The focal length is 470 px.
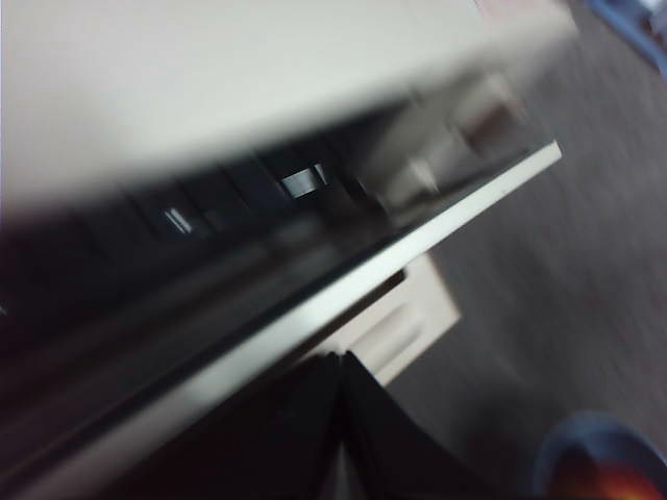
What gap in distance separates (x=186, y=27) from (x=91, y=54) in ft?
0.09

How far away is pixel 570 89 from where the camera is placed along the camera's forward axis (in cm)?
61.7

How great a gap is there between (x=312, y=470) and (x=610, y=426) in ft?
1.01

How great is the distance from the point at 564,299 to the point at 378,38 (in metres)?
0.35

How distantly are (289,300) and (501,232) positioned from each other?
357 mm

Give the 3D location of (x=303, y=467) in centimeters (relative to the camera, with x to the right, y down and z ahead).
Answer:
(-0.6, 3.5, 7.6)

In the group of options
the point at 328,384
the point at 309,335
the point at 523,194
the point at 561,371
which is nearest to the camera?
the point at 328,384

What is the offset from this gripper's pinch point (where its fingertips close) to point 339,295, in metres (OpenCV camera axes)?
(-0.002, -0.017, 0.008)

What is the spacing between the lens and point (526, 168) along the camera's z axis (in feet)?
0.62

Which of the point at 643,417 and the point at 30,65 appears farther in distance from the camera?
the point at 643,417

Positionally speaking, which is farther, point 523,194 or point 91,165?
point 523,194

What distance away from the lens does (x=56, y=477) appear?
0.09 m

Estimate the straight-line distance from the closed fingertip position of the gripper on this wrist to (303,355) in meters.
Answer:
0.02

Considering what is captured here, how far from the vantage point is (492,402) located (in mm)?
352

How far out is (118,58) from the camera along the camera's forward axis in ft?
0.39

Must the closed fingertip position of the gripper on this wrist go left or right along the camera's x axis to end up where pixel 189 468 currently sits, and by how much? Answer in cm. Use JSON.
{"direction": "left", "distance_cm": 4.3}

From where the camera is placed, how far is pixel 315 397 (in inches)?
3.76

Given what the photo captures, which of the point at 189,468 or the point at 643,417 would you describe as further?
the point at 643,417

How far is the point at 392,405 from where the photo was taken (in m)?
0.09

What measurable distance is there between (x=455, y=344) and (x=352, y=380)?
28.1 centimetres

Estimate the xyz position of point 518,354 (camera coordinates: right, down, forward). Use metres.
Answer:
(0.142, 0.084, 0.381)

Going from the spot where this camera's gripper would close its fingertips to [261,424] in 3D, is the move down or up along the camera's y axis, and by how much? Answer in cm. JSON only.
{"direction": "down", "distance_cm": 2.2}

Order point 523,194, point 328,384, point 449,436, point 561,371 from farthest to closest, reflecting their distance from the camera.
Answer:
1. point 523,194
2. point 561,371
3. point 449,436
4. point 328,384

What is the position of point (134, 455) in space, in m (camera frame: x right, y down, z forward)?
(-0.042, 0.042, 0.097)

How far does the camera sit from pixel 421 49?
0.17 meters

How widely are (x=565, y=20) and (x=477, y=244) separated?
0.759ft

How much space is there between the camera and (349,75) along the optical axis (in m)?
0.15
